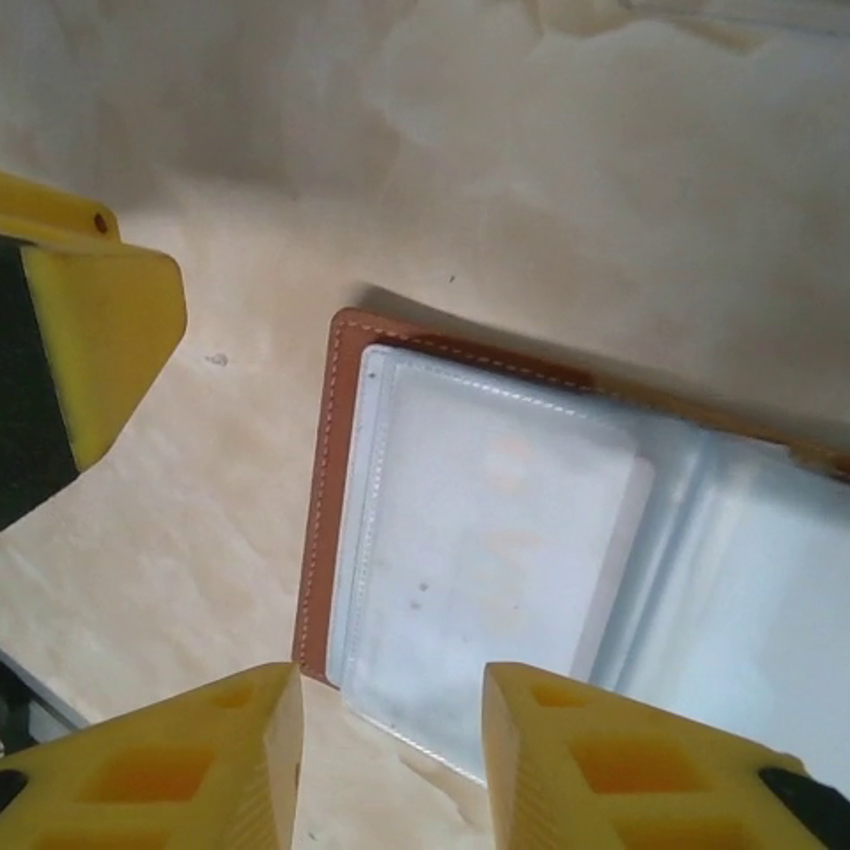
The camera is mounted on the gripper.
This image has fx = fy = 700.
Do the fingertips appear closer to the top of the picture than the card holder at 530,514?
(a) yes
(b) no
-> b
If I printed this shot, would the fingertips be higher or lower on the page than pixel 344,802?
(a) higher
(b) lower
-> a
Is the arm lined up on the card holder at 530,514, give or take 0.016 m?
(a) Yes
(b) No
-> b
